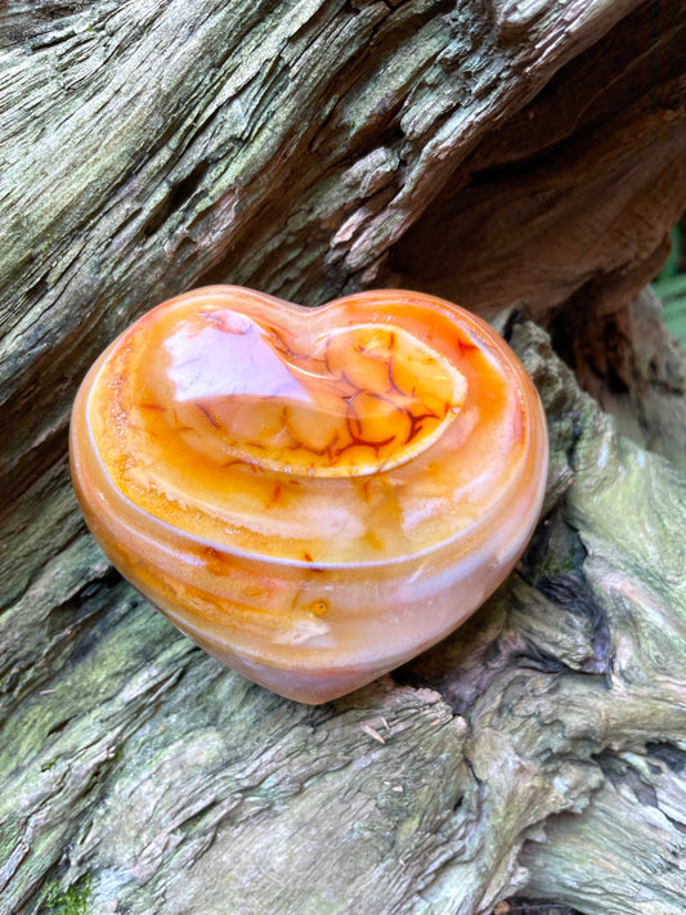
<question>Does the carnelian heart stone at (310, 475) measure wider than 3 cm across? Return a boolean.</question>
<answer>true</answer>
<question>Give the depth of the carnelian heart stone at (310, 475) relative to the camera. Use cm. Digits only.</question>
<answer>13.7</answer>
